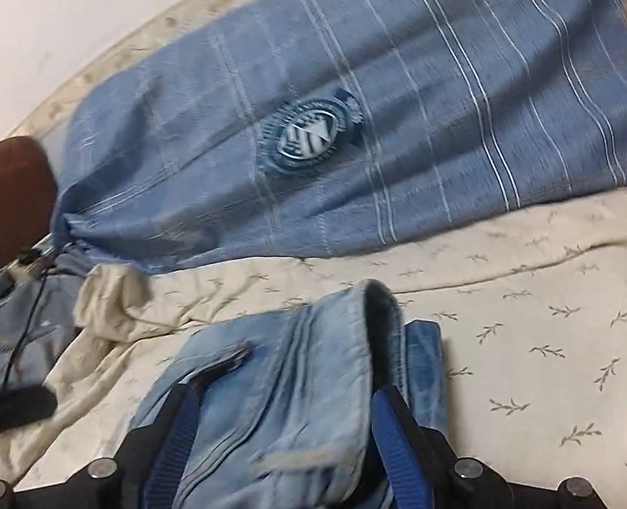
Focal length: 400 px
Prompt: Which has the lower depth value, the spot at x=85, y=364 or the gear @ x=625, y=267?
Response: Gear not visible

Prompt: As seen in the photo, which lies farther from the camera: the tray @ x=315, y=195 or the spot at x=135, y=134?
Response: Tray not visible

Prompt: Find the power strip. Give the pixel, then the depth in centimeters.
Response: Not in view

